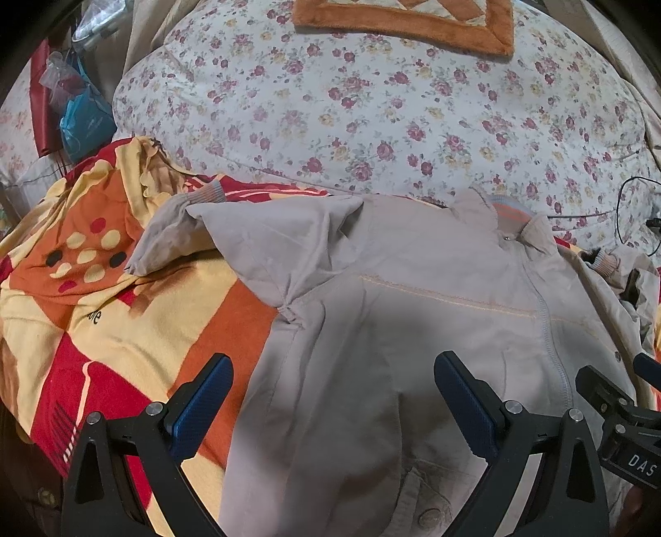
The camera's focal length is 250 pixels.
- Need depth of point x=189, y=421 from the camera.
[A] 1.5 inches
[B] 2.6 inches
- B
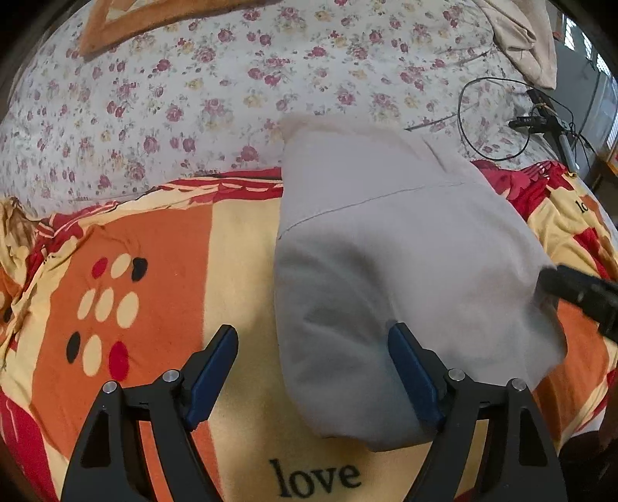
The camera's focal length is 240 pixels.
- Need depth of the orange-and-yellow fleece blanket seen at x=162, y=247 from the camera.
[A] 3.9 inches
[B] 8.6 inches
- B
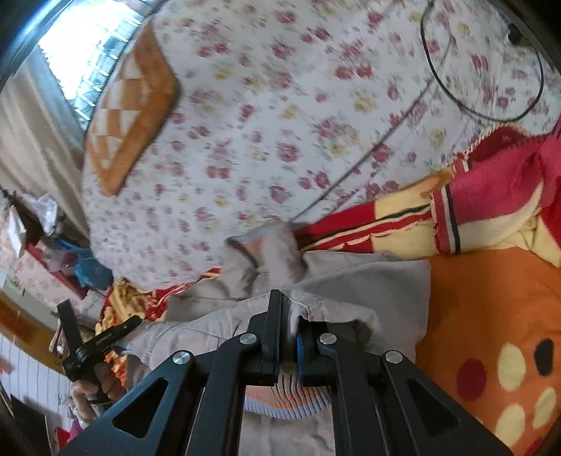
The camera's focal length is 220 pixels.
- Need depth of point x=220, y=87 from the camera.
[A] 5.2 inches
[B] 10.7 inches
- B
